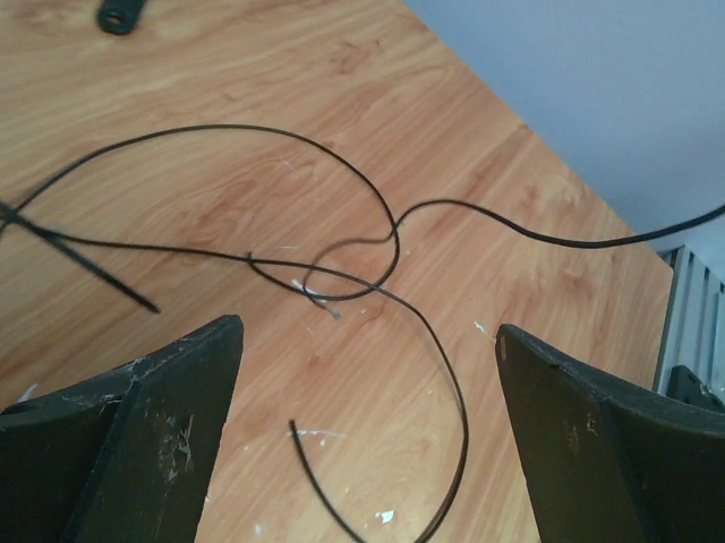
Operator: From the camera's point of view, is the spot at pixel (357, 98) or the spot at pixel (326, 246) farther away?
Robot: The spot at pixel (357, 98).
